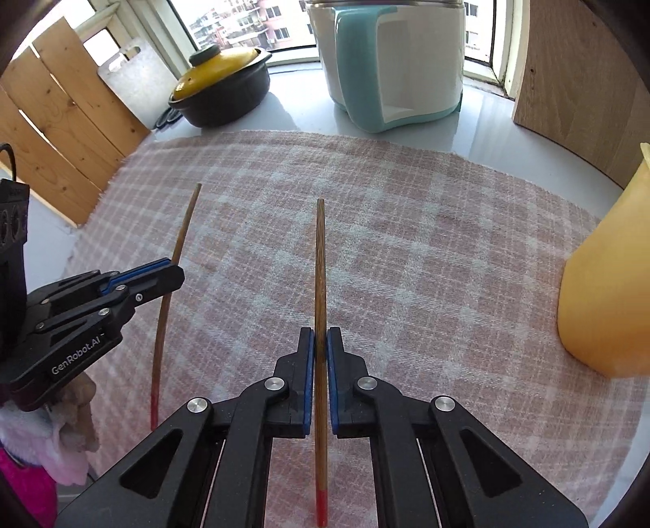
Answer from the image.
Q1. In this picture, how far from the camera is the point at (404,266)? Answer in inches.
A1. The point at (404,266) sits about 6.7 in away.

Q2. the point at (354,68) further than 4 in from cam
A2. yes

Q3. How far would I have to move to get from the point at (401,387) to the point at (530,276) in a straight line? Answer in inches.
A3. Just about 5.1 in.

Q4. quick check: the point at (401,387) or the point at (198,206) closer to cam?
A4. The closer one is the point at (401,387).

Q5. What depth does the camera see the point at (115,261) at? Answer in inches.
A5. About 10.0 in from the camera.

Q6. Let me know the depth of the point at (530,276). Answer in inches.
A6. I'd say 5.6 in.

